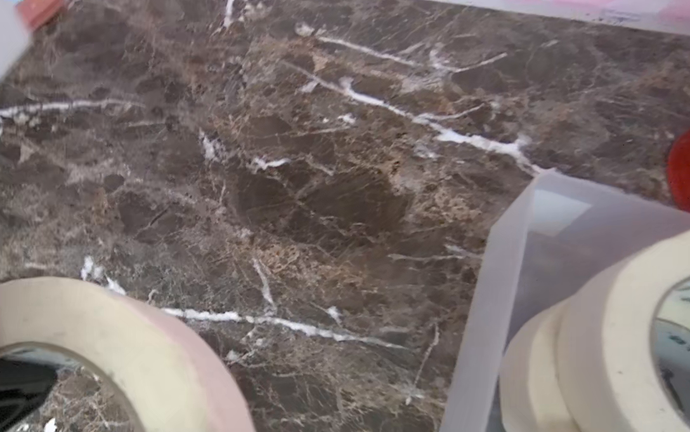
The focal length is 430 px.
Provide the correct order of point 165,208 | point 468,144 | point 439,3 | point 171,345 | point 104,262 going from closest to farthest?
point 171,345
point 104,262
point 165,208
point 468,144
point 439,3

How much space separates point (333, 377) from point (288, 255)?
82 millimetres

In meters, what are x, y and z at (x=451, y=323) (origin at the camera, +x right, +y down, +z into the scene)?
(0.064, 0.065, 0.287)

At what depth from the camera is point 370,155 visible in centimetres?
33.6

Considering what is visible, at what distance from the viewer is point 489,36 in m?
0.394

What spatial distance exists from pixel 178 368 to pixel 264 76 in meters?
0.302

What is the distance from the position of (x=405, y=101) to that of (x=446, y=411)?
0.213 meters

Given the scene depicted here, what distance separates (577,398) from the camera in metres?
0.220

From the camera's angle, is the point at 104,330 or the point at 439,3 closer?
the point at 104,330

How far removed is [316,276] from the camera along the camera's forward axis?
11.43 inches

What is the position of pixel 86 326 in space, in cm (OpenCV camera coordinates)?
(-6.7, 2.7, 9.8)

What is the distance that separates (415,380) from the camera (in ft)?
0.879

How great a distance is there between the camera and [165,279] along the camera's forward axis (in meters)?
0.276

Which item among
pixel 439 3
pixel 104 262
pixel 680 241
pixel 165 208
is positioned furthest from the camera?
pixel 439 3

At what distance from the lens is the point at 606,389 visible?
20.4 centimetres

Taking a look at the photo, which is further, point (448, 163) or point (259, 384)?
point (448, 163)

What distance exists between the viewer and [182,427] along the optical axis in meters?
0.089

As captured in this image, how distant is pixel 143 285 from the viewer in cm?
27.2

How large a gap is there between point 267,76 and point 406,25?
0.120m

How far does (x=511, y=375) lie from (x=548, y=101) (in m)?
0.203

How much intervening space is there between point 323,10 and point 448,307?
255 mm

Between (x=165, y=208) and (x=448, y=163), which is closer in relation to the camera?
(x=165, y=208)

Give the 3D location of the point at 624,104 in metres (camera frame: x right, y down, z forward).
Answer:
(0.189, -0.068, 0.374)
